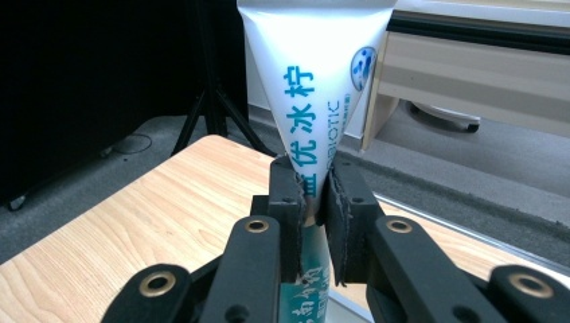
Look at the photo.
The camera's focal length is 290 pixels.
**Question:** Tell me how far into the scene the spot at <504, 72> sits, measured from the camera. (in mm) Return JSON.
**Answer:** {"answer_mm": 1027}

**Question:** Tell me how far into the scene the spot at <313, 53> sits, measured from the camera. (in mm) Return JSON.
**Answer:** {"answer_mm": 72}

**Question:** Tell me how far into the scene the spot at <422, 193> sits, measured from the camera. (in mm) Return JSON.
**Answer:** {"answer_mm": 1267}

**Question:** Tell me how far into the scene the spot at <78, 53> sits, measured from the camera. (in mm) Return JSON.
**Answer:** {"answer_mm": 1102}

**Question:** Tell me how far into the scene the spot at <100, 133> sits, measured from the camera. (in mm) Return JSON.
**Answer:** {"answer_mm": 1329}

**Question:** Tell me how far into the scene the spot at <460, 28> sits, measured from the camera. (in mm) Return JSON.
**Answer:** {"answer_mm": 788}

